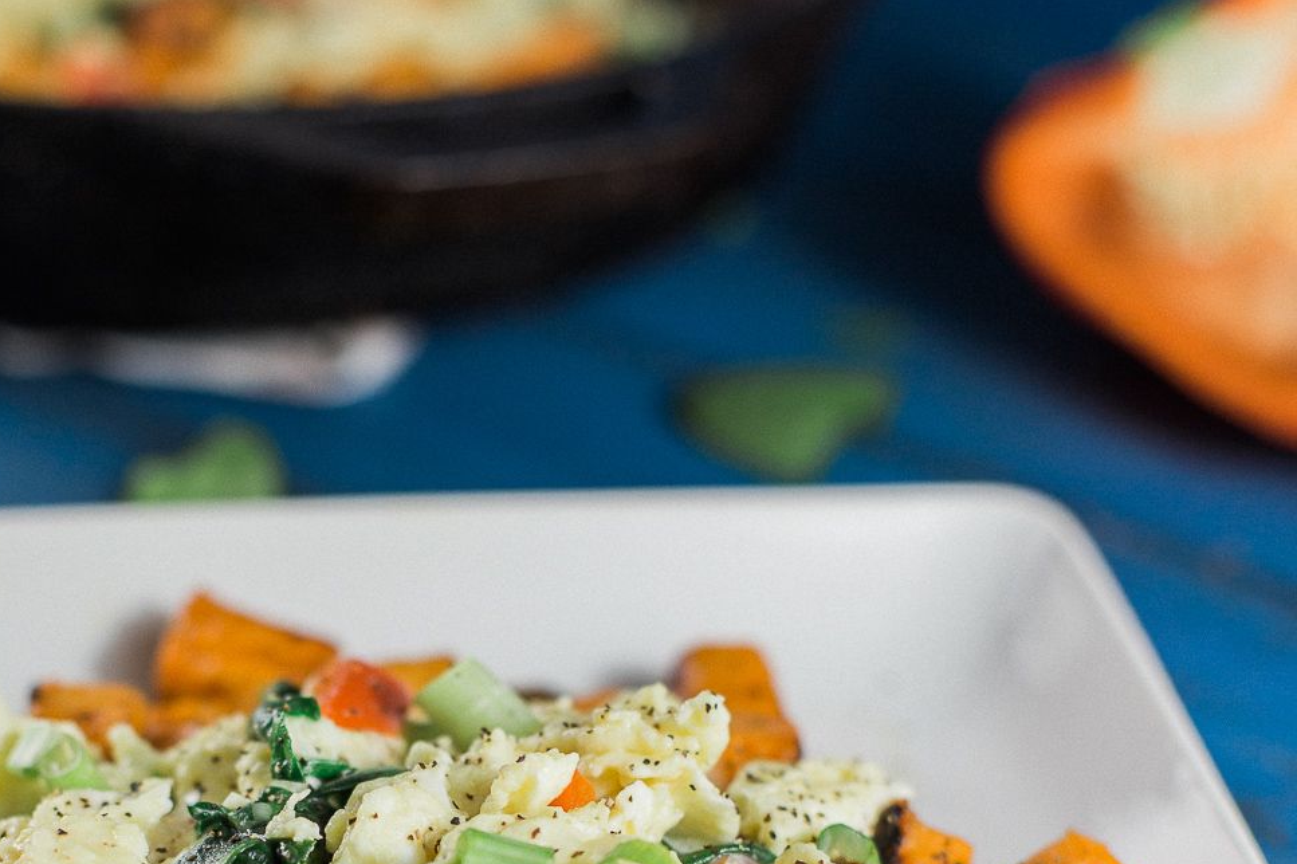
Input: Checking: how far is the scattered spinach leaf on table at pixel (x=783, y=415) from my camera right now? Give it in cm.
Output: Roughly 56.4 cm.
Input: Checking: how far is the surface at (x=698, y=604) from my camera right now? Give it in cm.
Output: Roughly 44.9 cm.
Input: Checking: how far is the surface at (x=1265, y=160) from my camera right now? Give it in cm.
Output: Roughly 57.3 cm.
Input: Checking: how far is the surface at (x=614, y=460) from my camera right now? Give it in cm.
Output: Roughly 55.2 cm.
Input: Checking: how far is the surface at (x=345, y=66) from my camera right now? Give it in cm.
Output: Roughly 58.9 cm.
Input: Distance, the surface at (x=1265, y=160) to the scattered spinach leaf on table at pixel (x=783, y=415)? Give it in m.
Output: Roughly 0.093 m.
